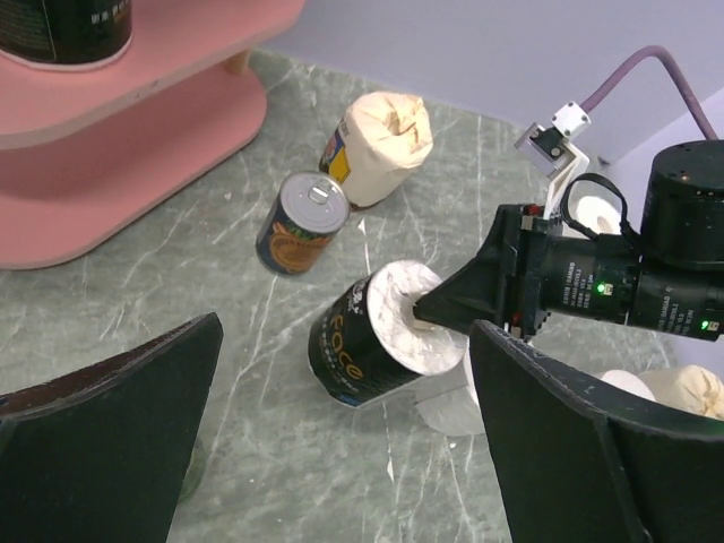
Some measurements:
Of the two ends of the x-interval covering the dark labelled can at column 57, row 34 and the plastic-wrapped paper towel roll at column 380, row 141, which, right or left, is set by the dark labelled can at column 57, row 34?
left

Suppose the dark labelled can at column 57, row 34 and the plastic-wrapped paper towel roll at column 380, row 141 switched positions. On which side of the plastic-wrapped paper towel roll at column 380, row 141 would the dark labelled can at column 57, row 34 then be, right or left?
right

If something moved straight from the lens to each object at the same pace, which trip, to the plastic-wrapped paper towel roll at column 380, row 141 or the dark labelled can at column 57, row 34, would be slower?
the plastic-wrapped paper towel roll

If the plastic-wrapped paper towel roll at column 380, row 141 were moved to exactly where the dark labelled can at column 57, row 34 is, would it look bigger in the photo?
yes

